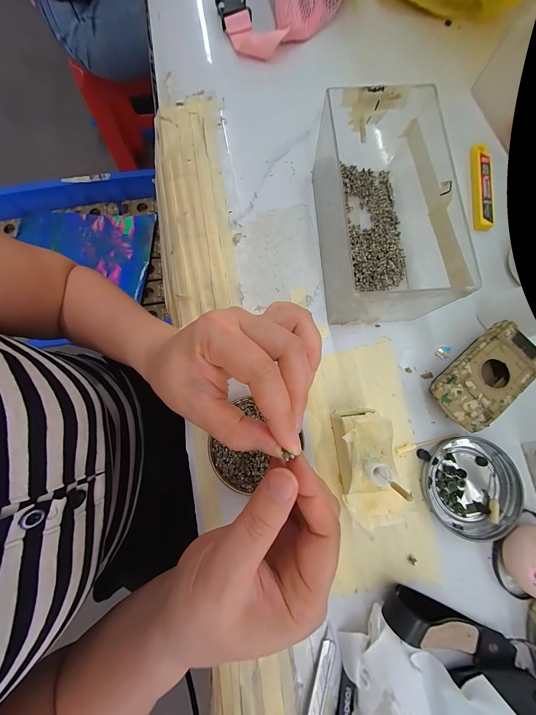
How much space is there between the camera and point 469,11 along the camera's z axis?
294 millimetres

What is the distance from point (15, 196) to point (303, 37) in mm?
629

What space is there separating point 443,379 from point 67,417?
30.0cm

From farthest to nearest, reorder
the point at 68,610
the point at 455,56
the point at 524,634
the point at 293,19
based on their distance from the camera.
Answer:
the point at 455,56 > the point at 293,19 > the point at 524,634 > the point at 68,610

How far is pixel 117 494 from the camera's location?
0.246m

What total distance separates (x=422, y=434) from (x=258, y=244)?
240 mm

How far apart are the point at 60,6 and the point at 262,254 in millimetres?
805

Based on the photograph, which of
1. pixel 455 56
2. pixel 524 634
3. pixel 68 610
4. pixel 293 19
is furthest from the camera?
pixel 455 56

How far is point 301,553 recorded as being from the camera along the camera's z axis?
119 millimetres

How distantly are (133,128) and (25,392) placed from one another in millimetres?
1447

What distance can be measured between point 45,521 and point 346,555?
22.3 cm

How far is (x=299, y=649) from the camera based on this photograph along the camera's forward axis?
0.182m

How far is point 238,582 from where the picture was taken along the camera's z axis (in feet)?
0.349

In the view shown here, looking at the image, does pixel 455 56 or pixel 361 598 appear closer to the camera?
pixel 361 598

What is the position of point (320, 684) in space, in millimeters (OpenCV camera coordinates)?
(39, 244, 174)

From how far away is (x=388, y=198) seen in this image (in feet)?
0.802

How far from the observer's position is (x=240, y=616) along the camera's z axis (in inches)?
4.27

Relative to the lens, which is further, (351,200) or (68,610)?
(351,200)

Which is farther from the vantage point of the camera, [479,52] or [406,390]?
[479,52]

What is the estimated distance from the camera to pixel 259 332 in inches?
5.06

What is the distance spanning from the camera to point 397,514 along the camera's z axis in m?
0.170

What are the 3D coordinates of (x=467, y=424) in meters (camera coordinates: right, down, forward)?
(0.164, 0.056, 0.193)

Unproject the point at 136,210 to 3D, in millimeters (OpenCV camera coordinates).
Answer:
(-313, -349, 556)
